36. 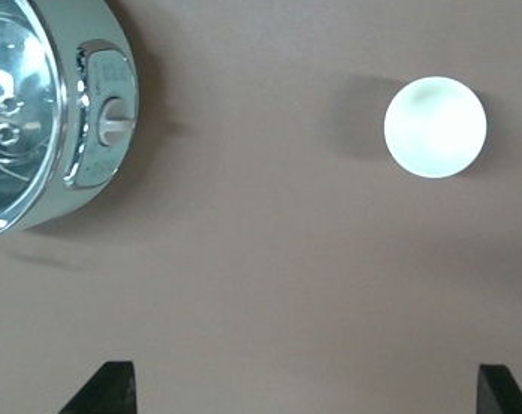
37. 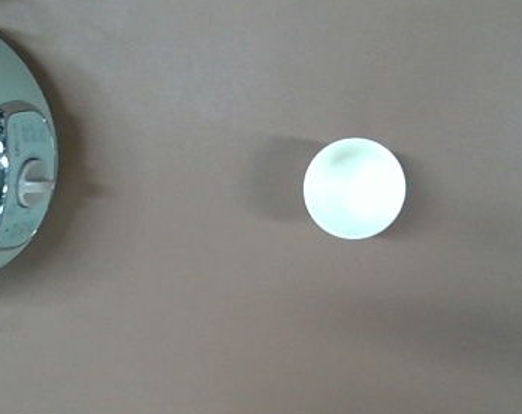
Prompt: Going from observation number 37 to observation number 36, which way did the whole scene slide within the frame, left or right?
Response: Right

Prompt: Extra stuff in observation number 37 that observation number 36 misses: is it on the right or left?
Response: Right

